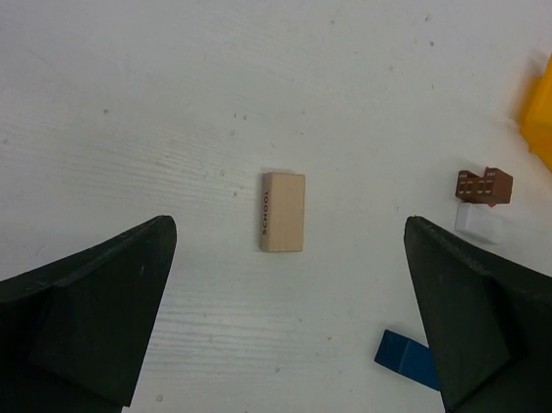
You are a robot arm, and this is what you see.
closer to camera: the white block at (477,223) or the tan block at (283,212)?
the tan block
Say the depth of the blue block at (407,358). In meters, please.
approximately 0.323 meters
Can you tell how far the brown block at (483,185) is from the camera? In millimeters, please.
approximately 382 millimeters
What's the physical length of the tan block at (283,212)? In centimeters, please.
approximately 5.9 centimeters
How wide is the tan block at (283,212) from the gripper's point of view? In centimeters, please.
approximately 3.3 centimeters
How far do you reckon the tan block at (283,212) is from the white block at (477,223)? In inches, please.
approximately 9.2 inches
